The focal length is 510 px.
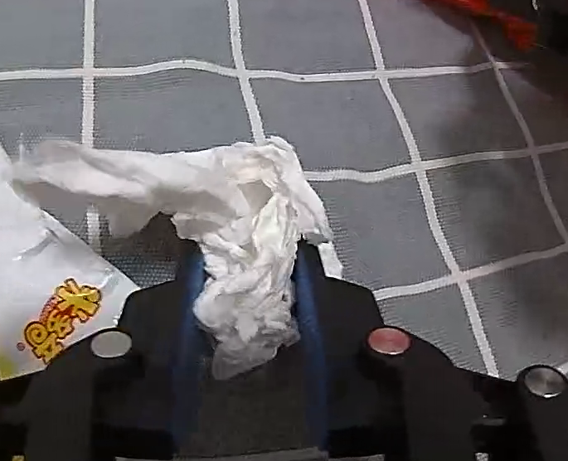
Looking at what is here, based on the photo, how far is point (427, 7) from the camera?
18.0cm

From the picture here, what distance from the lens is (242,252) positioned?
10.4 centimetres

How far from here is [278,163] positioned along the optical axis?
0.11 m

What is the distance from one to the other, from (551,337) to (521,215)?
0.134 ft

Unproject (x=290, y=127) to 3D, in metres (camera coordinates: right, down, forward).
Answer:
(0.002, -0.030, 0.148)

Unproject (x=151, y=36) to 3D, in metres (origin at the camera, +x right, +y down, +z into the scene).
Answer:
(-0.042, -0.060, 0.149)

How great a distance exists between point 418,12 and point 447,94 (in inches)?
1.49

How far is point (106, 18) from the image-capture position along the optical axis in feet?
0.48

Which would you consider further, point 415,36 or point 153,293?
point 415,36

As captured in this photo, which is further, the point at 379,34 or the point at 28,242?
the point at 379,34

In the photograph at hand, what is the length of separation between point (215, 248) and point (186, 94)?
0.06 meters

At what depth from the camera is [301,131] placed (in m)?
0.15

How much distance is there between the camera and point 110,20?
148 millimetres

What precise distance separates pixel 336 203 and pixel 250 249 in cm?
4.4

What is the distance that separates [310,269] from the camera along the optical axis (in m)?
0.10

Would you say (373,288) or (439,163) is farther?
(439,163)

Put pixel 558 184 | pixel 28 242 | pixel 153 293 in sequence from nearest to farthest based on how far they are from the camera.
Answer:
pixel 153 293 < pixel 28 242 < pixel 558 184

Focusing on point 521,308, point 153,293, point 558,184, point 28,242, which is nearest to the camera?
point 153,293

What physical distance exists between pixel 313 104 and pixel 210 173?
6.0 centimetres

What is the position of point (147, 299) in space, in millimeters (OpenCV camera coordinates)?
(-25, 13, 93)

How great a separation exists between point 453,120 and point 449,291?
6.0 cm

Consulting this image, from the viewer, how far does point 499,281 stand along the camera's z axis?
5.61 inches

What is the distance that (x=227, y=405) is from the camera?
0.12 m
